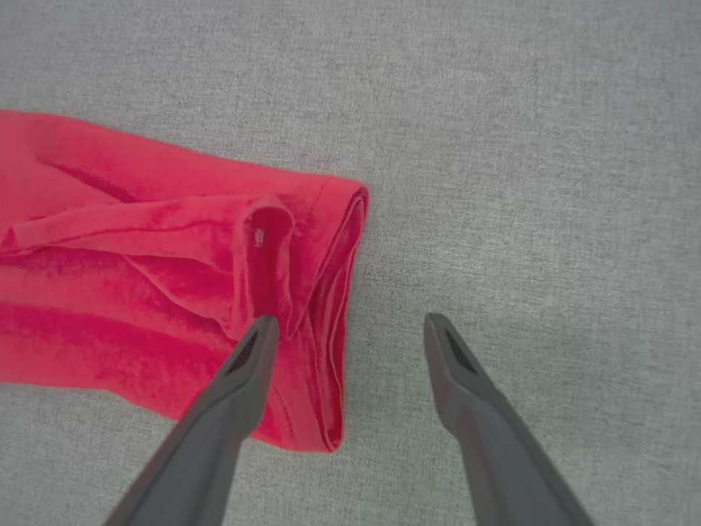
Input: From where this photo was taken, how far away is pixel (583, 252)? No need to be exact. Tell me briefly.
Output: Around 0.15 m.
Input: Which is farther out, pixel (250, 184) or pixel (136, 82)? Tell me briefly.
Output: That would be pixel (136, 82).
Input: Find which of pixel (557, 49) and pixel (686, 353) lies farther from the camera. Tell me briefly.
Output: My answer is pixel (557, 49).
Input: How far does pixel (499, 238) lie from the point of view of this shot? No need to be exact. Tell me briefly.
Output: About 0.15 m.
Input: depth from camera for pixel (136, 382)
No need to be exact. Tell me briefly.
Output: Approximately 0.14 m.
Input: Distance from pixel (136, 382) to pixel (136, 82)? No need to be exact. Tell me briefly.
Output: Looks like 0.15 m.
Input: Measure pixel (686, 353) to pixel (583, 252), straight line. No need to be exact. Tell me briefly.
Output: I'd say 0.05 m.
